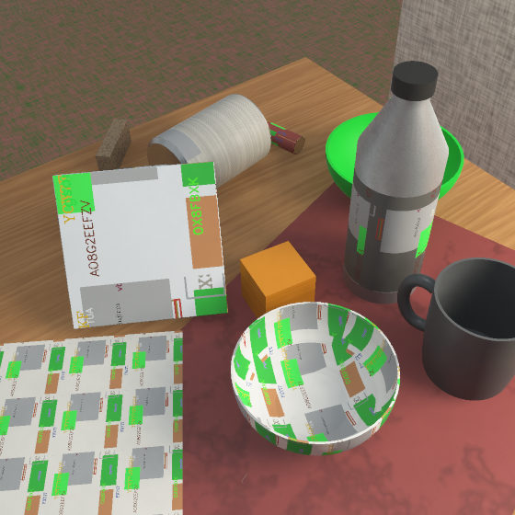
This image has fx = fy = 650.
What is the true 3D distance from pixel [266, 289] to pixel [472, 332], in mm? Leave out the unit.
175
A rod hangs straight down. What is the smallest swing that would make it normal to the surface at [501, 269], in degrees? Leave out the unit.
90
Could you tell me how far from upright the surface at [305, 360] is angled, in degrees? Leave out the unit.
56
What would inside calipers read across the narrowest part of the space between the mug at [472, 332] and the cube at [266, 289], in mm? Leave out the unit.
66
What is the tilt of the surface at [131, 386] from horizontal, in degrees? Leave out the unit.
0
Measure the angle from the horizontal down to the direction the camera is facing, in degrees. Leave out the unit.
46
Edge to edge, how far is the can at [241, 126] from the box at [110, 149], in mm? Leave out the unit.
43
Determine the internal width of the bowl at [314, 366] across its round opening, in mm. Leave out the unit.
116
